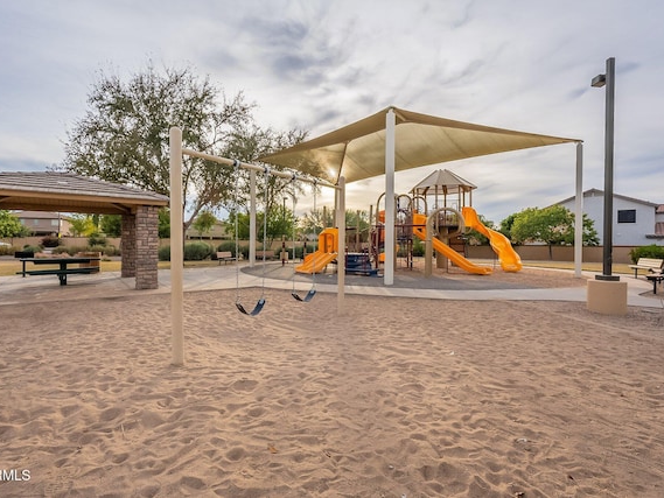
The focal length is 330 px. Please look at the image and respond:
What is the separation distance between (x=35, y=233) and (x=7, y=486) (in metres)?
74.6

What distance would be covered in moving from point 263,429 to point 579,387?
3452 millimetres

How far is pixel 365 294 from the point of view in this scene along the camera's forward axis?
940 cm

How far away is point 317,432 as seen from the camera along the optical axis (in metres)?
2.75

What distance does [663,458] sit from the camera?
8.23 ft

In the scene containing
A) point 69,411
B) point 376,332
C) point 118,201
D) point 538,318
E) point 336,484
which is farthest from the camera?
point 118,201

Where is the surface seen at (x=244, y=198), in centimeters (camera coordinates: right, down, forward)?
(-596, -342, 2192)

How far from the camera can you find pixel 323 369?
412cm

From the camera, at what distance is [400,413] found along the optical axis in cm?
309

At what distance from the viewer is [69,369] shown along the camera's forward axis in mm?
3909

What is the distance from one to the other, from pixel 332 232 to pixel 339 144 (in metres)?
5.08

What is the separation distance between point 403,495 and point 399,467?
0.28 m

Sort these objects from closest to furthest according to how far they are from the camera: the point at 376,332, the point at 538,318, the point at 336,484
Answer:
the point at 336,484, the point at 376,332, the point at 538,318

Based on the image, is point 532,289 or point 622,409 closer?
point 622,409

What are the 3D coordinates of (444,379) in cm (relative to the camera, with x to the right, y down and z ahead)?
(131, 153, 388)

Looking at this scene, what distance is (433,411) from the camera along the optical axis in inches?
124

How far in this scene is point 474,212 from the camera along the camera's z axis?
58.0 ft

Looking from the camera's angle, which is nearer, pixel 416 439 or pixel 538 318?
pixel 416 439

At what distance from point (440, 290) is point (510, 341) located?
15.3 ft

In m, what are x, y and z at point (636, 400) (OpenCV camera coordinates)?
(3.09, 1.54, 3.45)

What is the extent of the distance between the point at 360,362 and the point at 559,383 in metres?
2.29

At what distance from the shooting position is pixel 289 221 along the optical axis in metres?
30.1

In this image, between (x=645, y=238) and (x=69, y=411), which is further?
(x=645, y=238)
